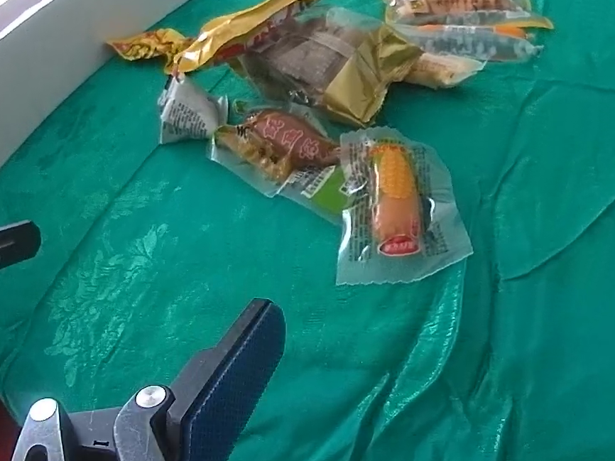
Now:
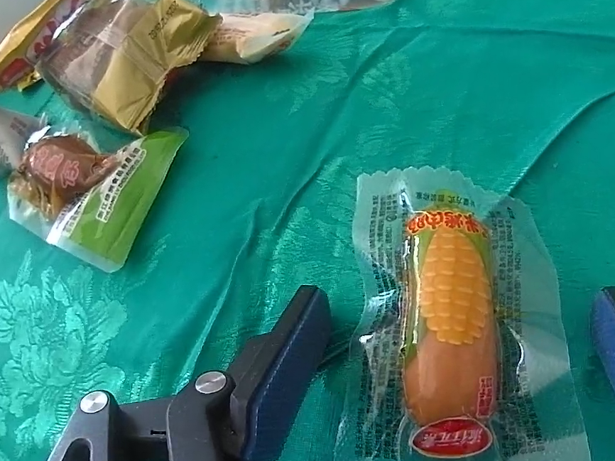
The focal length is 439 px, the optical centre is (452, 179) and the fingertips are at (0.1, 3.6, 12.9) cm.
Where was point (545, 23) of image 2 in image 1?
out of view
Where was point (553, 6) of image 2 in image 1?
out of view
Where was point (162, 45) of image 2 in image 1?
[378, 63]
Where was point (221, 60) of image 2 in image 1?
[414, 82]
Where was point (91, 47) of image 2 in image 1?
[319, 51]
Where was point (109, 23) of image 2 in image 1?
[336, 37]
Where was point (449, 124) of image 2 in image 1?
[588, 146]
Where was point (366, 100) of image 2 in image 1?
[535, 125]
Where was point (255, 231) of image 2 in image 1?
[481, 195]
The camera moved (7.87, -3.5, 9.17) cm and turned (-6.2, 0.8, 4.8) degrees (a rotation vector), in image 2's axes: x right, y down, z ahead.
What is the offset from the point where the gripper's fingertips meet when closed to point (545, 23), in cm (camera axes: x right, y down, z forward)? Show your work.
In image 1: out of view, so can't triangulate
Depth ~ 21.7 cm
Right of the camera ~ 4.9 cm
Down from the camera ~ -8.2 cm
From the fingertips = (right, down, depth) - fingertips = (4.9, -8.2, 21.7) - (0.1, 3.6, 12.9) = (4.8, -11.8, 8.8) cm
Between the fingers? no
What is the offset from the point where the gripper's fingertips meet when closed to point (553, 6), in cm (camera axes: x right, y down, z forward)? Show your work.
In image 1: out of view, so can't triangulate
Depth ~ 22.9 cm
Right of the camera ~ 5.7 cm
Down from the camera ~ -9.8 cm
From the fingertips = (right, down, depth) - fingertips = (5.7, -9.8, 22.9) - (0.1, 3.6, 12.9) = (5.6, -13.4, 10.0) cm
Between the fingers? no
